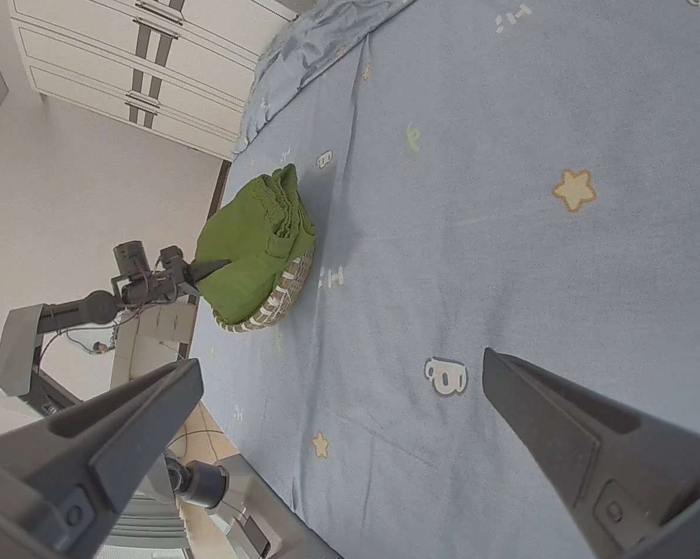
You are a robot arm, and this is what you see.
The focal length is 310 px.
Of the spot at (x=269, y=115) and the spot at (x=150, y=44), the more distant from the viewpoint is the spot at (x=150, y=44).
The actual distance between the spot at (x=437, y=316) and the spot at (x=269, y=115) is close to 0.89 meters.
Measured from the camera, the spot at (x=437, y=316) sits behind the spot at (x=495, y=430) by 0.07 meters.
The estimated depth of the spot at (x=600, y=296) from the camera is 0.19 meters.
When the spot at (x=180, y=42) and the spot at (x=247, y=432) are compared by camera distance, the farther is the spot at (x=180, y=42).
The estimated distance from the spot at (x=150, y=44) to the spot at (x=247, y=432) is 1.75 meters.
